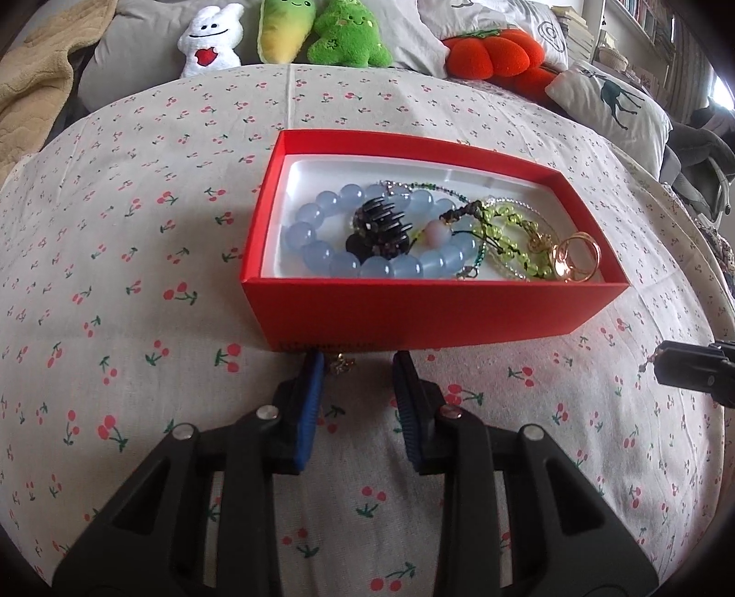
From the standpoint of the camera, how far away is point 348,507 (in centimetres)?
8.0

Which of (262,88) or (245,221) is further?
(262,88)

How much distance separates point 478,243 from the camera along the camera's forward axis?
0.111m

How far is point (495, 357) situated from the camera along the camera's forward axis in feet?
0.408

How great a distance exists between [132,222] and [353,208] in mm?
154

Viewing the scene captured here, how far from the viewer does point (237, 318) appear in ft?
0.395

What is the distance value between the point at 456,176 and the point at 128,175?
0.861 feet

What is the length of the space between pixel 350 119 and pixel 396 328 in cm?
22.9

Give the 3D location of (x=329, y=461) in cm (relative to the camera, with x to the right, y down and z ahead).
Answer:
(-1.0, 6.4, 9.1)

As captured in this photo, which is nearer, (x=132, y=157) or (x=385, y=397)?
(x=385, y=397)

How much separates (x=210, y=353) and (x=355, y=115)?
0.251 m

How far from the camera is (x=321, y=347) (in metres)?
0.112

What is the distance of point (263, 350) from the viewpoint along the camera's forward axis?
11.4cm

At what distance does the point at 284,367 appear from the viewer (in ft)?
0.365

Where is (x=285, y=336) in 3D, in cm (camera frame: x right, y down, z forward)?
(-2.6, 1.7, 10.2)

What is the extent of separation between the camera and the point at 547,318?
11.0 cm

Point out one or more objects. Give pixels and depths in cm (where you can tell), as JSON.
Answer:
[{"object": "blue bead bracelet", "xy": [322, 250]}, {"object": "small gold charm", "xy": [342, 364], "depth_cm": 11.6}, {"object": "red box", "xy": [437, 317], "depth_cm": 9.7}]

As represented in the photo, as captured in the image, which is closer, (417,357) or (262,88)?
(417,357)
